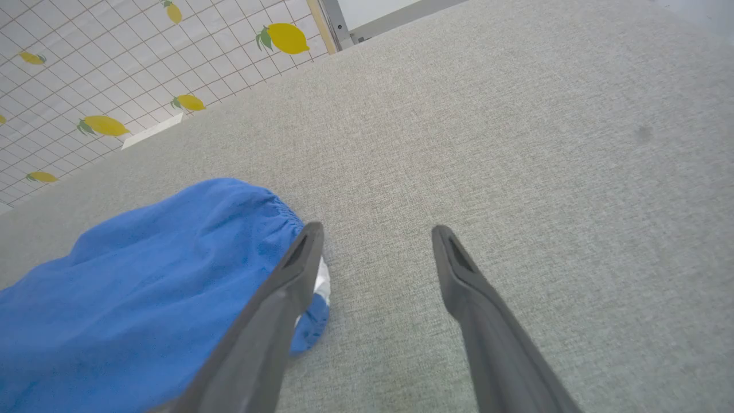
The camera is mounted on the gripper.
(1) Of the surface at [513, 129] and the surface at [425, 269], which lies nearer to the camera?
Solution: The surface at [425, 269]
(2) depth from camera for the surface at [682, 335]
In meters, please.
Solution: 0.110 metres
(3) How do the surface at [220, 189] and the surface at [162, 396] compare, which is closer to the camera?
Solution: The surface at [162, 396]
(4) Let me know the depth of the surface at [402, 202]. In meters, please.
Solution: 0.175 metres
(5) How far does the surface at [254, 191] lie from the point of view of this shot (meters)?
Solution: 0.177 metres
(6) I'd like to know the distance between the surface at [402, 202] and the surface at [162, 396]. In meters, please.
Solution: 0.161 metres
